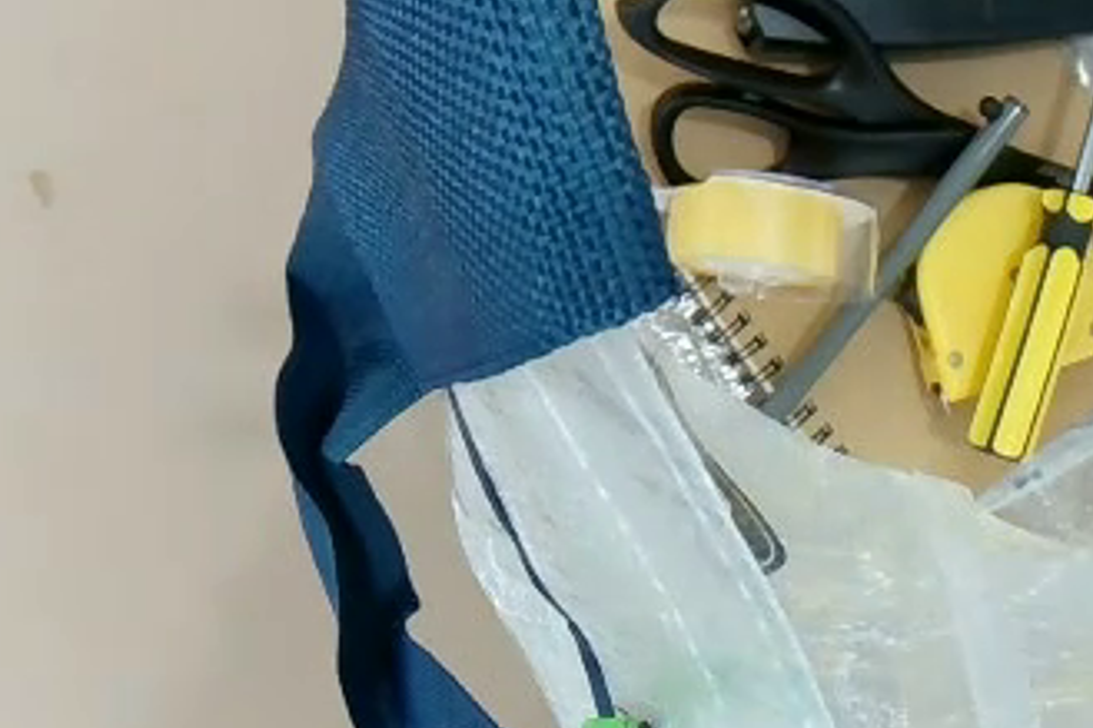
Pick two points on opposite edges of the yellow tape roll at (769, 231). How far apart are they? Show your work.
Physical size ≈ 3.7 cm
Edges: (757, 301), (781, 180)
Apparent size = √((781 − 757)² + (301 − 180)²) = 123 px
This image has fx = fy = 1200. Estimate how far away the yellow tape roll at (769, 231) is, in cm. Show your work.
Distance from the camera = focal length × physical size ÷ apparent size = 1200 × 3.7 ÷ 123 = 36.1 cm
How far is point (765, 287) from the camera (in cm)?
36.4
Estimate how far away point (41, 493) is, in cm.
35.9
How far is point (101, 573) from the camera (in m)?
0.363
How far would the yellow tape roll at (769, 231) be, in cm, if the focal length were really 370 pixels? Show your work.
Distance from the camera = focal length × physical size ÷ apparent size = 370 × 3.7 ÷ 123 = 11.1 cm
